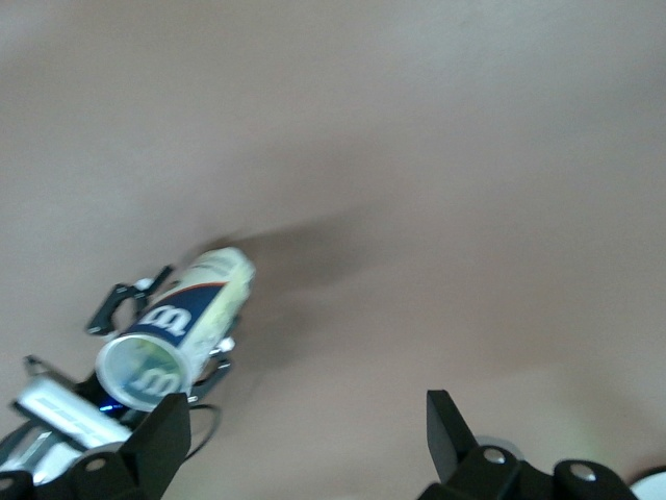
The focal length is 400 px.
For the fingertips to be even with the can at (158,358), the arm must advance 0.19 m.
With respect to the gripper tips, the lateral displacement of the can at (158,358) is 0.15 m to the left.
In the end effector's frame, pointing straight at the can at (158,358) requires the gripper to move down.
